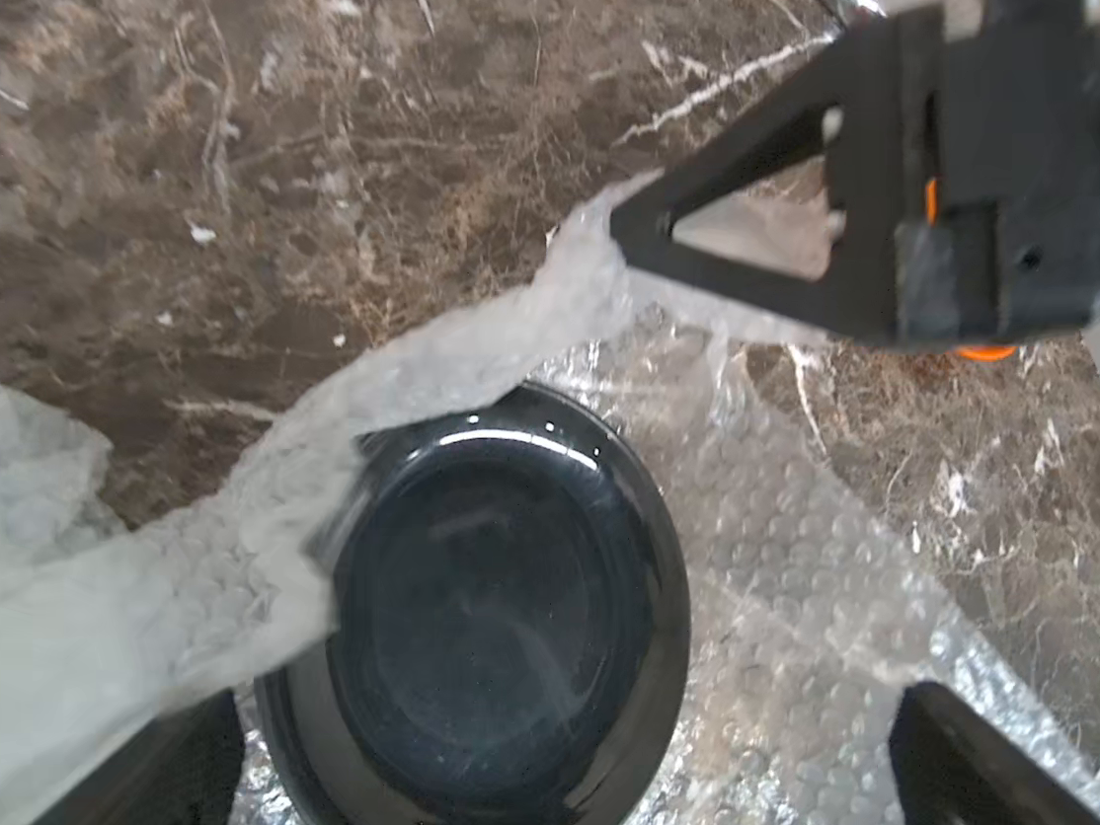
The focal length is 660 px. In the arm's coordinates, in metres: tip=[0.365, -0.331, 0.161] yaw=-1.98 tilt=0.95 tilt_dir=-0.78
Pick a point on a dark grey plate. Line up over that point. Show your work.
Dark grey plate: at (493, 647)
Where the gripper would land: (366, 678)
Gap right in the image ≈ 0.043 m
Gap up in the image ≈ 0.008 m
Image right, in the arm's axes = (cos(yaw), sin(yaw)) = (cos(-1.98), sin(-1.98)) = (-0.398, -0.917)
Image up, in the arm's axes = (-sin(yaw), cos(yaw)) = (0.917, -0.398)
Move = gap right * image right + gap up * image up = 0.043 * (-0.398, -0.917) + 0.008 * (0.917, -0.398) = (-0.010, -0.043) m
Target = tip + move = (0.365, -0.331) + (-0.010, -0.043) = (0.355, -0.374) m
Length of the move = sqrt((-0.010)^2 + (-0.043)^2) = 0.044 m
Lined up before moving (within 0.02 m)? 0.044 >= 0.02, so no
